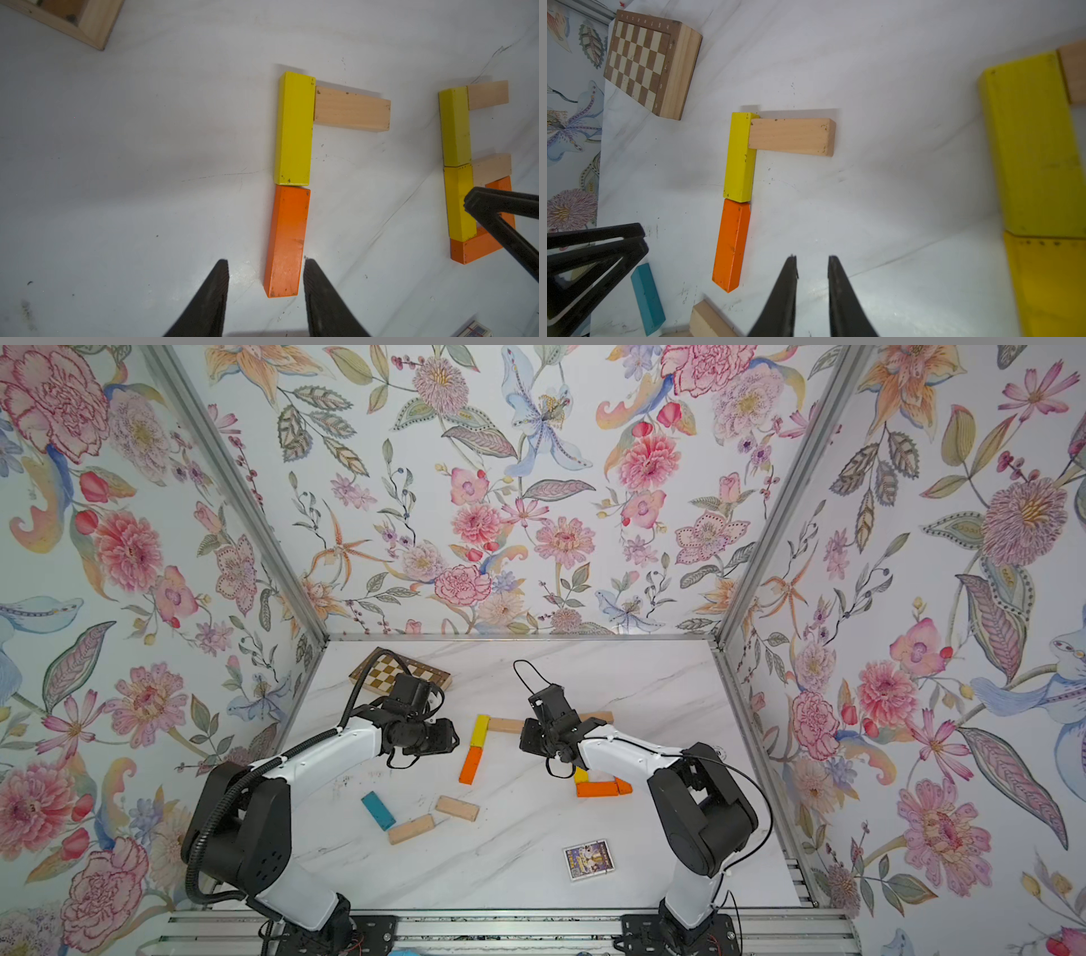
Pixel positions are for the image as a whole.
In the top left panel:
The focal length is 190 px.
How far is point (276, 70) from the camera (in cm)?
16.8
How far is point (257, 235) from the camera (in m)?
0.168
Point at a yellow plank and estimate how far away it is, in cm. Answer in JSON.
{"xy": [294, 128], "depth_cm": 15.8}
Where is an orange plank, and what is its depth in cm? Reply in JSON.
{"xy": [287, 242], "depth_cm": 16.1}
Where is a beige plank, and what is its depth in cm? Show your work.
Pixel: (350, 109)
Opposite edges: (349, 128), (355, 94)
Span in the image = √((355 − 349)² + (128 − 94)²) = 35 px
True span ≈ 3.1 cm
Distance from the camera = focal length × true span ÷ span in the image = 190 × 3.1 ÷ 35 = 16.8 cm
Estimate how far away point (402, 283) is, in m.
0.225
